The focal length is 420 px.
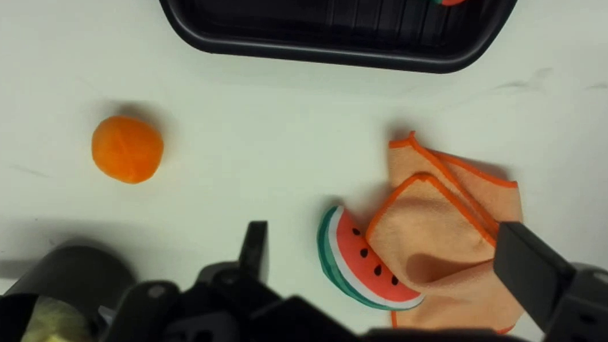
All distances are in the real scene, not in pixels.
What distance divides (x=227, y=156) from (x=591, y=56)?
0.312 metres

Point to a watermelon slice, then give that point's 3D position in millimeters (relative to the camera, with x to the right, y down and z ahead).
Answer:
(361,263), at (53, 85, 384)

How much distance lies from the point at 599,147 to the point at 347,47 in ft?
0.816

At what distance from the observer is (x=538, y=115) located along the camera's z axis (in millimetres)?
366

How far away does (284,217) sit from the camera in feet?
1.345

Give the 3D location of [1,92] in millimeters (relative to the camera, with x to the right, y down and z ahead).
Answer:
(-253, -66, 351)

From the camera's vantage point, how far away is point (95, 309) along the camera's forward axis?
0.357 m

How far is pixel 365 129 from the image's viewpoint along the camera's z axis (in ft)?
1.217

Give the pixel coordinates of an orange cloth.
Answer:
[444,228]

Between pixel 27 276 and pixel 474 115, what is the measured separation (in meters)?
0.419

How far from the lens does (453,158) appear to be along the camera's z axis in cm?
37.6

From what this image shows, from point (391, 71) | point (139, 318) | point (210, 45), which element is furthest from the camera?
point (391, 71)

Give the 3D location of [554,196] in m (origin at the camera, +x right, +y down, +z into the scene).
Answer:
(0.237, 0.024, 0.402)

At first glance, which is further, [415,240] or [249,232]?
[415,240]

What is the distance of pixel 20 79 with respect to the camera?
34.7cm

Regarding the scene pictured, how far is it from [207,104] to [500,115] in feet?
0.822

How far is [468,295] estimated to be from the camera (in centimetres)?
40.3

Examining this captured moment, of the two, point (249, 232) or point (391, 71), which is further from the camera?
point (391, 71)

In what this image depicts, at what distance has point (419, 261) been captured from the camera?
391 mm
